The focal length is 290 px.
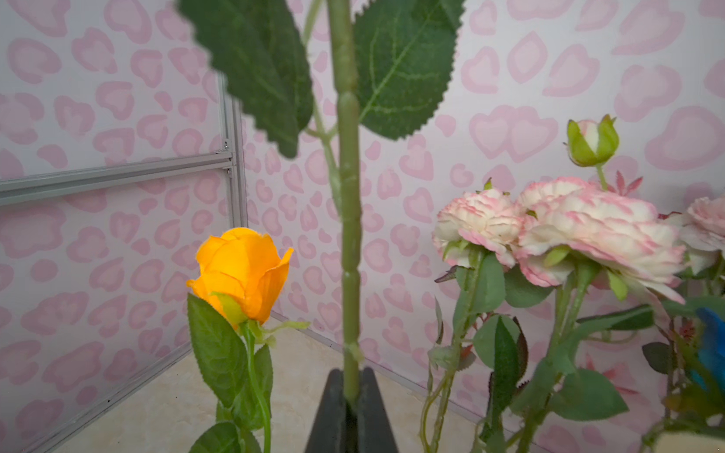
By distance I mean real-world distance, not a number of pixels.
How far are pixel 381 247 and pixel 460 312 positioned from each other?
1.272 ft

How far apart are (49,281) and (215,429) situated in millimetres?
565

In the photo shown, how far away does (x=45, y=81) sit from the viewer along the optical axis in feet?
1.369

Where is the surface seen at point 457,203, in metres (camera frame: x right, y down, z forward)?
(0.073, -0.016, 0.229)

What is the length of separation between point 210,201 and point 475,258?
670 mm

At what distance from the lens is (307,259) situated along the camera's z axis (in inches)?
28.49

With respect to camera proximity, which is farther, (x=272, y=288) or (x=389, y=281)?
(x=389, y=281)

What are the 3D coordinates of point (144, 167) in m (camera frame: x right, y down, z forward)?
(-0.415, -0.106, 0.533)

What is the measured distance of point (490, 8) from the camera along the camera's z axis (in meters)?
0.432

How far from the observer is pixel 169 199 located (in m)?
0.621

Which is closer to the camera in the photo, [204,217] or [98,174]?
[98,174]

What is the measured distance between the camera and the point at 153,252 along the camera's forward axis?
616 mm

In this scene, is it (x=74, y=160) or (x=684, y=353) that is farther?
(x=74, y=160)

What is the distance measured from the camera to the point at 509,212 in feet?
0.682

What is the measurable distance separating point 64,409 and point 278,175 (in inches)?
23.35

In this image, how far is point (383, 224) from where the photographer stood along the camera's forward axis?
1.977ft

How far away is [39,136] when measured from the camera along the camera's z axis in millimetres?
424

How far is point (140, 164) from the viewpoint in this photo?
532mm

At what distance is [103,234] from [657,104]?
88.6 centimetres

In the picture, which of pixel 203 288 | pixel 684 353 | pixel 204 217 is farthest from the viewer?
pixel 204 217

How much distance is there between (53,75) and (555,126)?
0.760 m

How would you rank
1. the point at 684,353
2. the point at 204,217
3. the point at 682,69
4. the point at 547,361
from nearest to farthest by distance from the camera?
1. the point at 547,361
2. the point at 684,353
3. the point at 682,69
4. the point at 204,217

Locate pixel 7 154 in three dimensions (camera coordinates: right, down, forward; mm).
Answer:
(-520, -99, 400)
